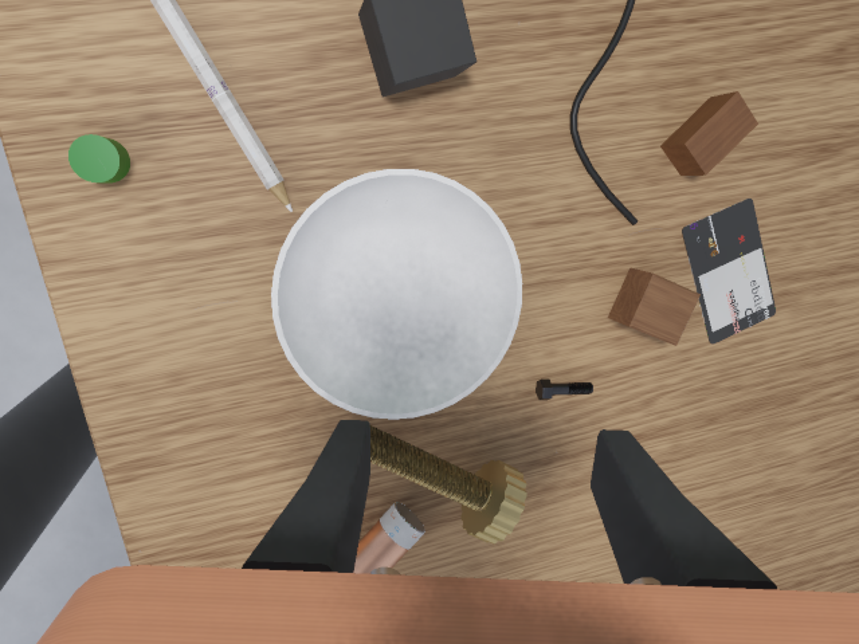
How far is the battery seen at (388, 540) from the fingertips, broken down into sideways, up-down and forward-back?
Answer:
Left: 39 mm / down: 175 mm / forward: 174 mm
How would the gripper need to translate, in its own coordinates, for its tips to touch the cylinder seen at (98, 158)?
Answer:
Left: 172 mm / up: 47 mm / forward: 175 mm
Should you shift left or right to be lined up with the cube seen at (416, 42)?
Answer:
Left
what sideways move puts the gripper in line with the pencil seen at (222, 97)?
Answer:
Left: 119 mm
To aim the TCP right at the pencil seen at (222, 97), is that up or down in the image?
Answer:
Up
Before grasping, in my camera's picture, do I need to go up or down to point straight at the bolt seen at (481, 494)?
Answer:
Down
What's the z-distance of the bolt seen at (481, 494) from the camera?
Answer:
355 mm
